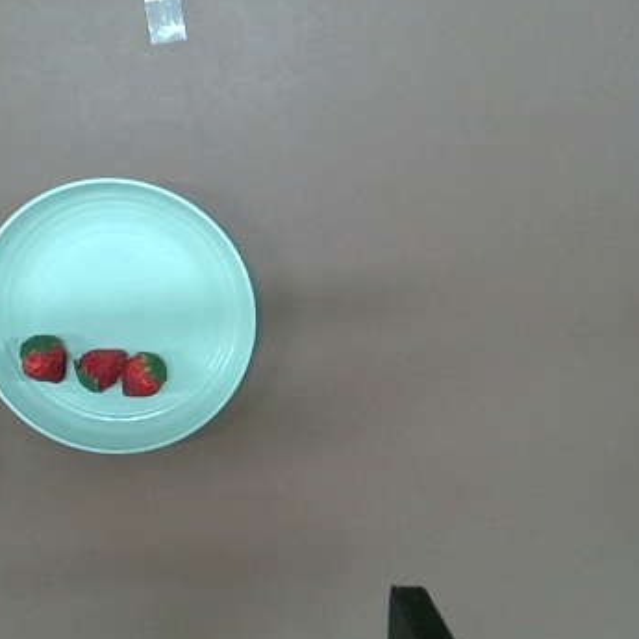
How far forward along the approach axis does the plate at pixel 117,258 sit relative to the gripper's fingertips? ~35.8 cm.
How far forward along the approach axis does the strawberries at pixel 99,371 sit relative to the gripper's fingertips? ~34.6 cm.
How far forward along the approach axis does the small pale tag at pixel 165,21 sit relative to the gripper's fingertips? ~33.8 cm.
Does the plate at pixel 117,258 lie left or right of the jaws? Left.
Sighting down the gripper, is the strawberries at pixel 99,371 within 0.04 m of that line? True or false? False.
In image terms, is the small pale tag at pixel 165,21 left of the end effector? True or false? True.
